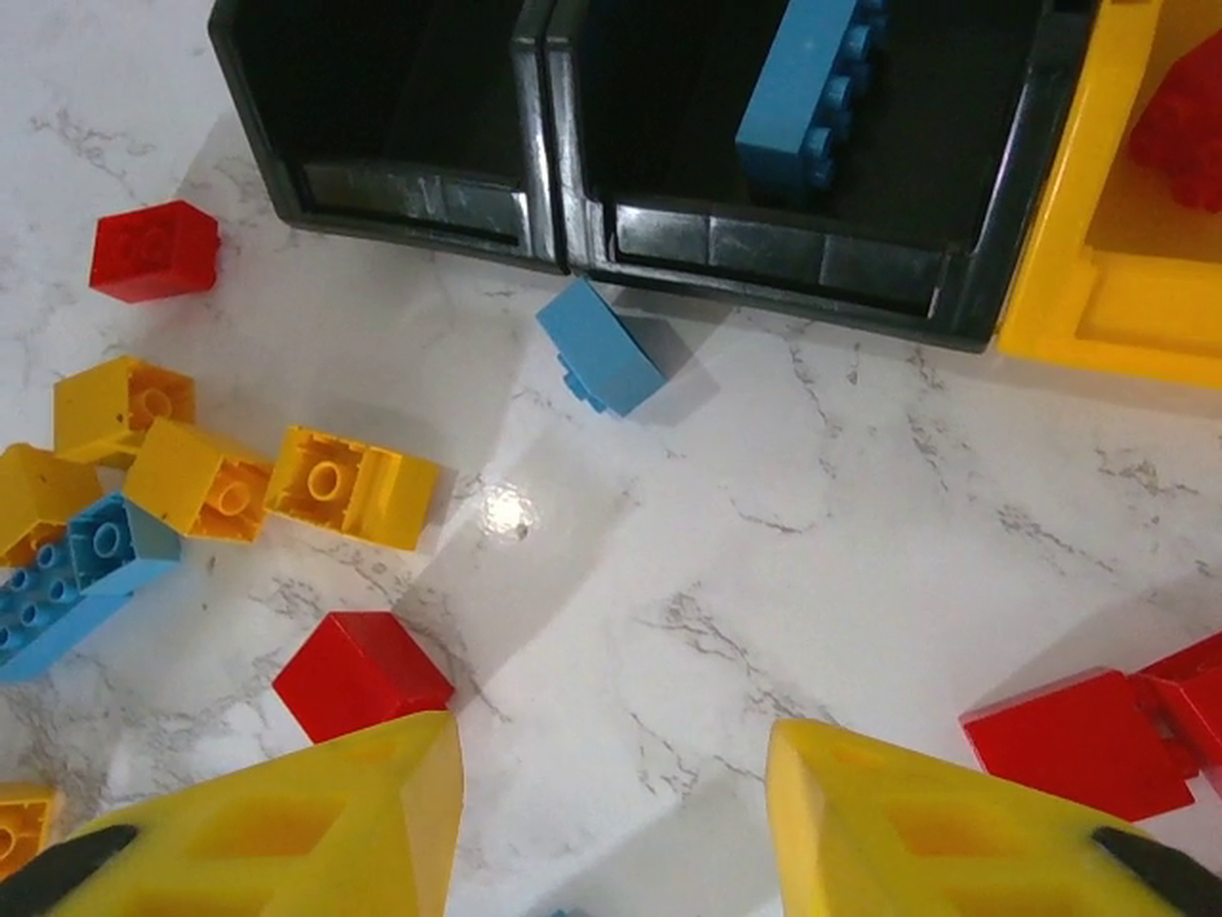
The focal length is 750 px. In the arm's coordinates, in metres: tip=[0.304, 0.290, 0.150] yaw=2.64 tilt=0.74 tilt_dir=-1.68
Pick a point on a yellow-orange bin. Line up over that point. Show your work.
Yellow-orange bin: pixel (1070, 287)
Spot straight below the gripper: (770, 695)
Error right in the image ≈ 0.078 m
Error up in the image ≈ 0.093 m
Image right, in the arm's axes = (cos(yaw), sin(yaw)) = (cos(2.64), sin(2.64)) = (-0.877, 0.481)
Image up, in the arm's axes = (-sin(yaw), cos(yaw)) = (-0.481, -0.877)
Move = error right * image right + error up * image up = 0.078 * (-0.877, 0.481) + 0.093 * (-0.481, -0.877) = (-0.113, -0.044) m
Goal = tip + move = (0.304, 0.290) + (-0.113, -0.044) = (0.191, 0.246) m
Length of the move = sqrt((-0.113)^2 + (-0.044)^2) = 0.121 m
Already lined up (within 0.02 m)? 0.121 >= 0.02, so no
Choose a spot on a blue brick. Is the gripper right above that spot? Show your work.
Blue brick: pixel (812, 86)
Spot straight below the gripper: (770, 695)
Error right in the image ≈ 0.025 m
Error up in the image ≈ 0.166 m
Image right, in the arm's axes = (cos(yaw), sin(yaw)) = (cos(2.64), sin(2.64)) = (-0.877, 0.481)
Image up, in the arm's axes = (-sin(yaw), cos(yaw)) = (-0.481, -0.877)
Move = error right * image right + error up * image up = 0.025 * (-0.877, 0.481) + 0.166 * (-0.481, -0.877) = (-0.102, -0.134) m
Goal = tip + move = (0.304, 0.290) + (-0.102, -0.134) = (0.202, 0.156) m
Length of the move = sqrt((-0.102)^2 + (-0.134)^2) = 0.168 m
Lined up (within 0.02 m)? 0.168 >= 0.02, so no
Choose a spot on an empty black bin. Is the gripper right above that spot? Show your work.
Empty black bin: pixel (384, 115)
Spot straight below the gripper: (770, 695)
Error right in the image ≈ -0.134 m
Error up in the image ≈ 0.213 m
Image right, in the arm's axes = (cos(yaw), sin(yaw)) = (cos(2.64), sin(2.64)) = (-0.877, 0.481)
Image up, in the arm's axes = (-sin(yaw), cos(yaw)) = (-0.481, -0.877)
Move = error right * image right + error up * image up = -0.134 * (-0.877, 0.481) + 0.213 * (-0.481, -0.877) = (0.015, -0.251) m
Goal = tip + move = (0.304, 0.290) + (0.015, -0.251) = (0.319, 0.039) m
Length of the move = sqrt(0.015^2 + (-0.251)^2) = 0.251 m
Lined up (within 0.02 m)? 0.251 >= 0.02, so no
